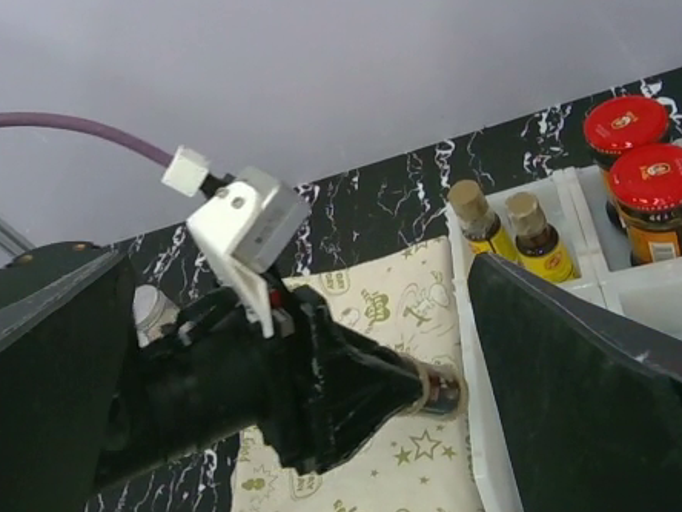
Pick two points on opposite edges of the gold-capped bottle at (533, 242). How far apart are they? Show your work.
True size ~ 3.5 cm
Opposite edges: (518, 251), (555, 230)
Apparent size = sqrt((555 - 518)**2 + (251 - 230)**2) = 43 px
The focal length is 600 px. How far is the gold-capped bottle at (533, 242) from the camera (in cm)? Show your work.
Distance = focal length * true size / apparent size = 600 * 3.5 / 43 = 48.8 cm
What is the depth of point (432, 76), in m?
0.76
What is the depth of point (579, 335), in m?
0.09
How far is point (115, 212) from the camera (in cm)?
102.0
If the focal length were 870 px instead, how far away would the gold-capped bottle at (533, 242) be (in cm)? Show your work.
Distance = focal length * true size / apparent size = 870 * 3.5 / 43 = 70.8 cm
